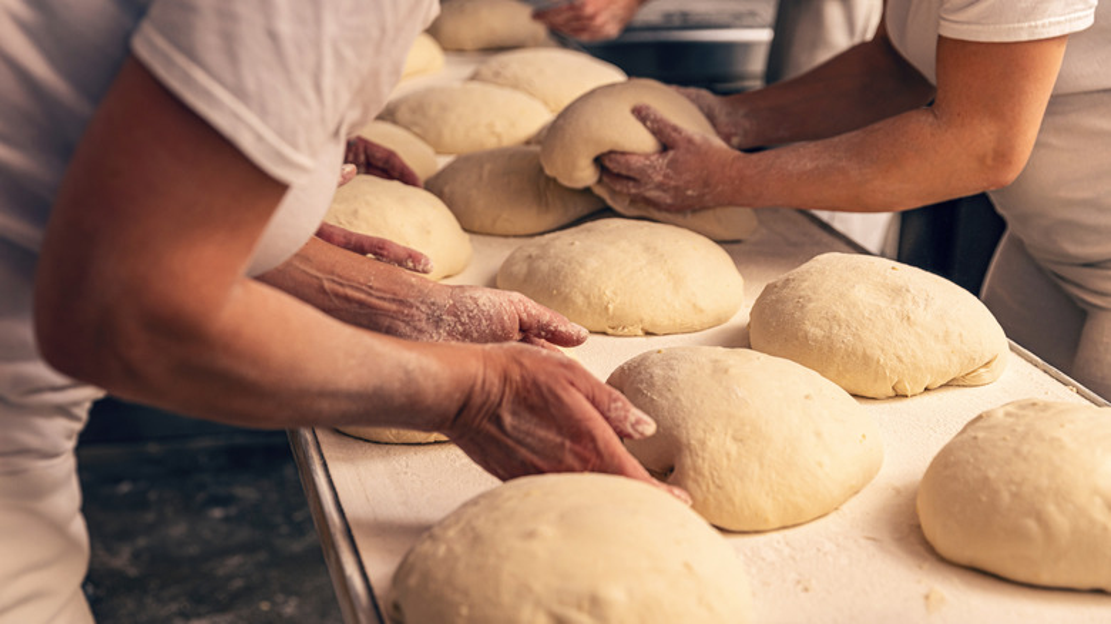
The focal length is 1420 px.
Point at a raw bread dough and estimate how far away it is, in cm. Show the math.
Location: (749, 435)
Edge pixels: (610, 383), (872, 477)
Size in pixels = sqrt((872 - 610)^2 + (477 - 383)^2) = 278 px
Physical size ≈ 21.5 cm
Depth = focal length * physical size / size in pixels = 1420 * 21.5 / 278 = 109.8 cm
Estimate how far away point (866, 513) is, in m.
1.091
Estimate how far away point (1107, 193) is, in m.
1.361
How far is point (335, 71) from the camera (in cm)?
80.3
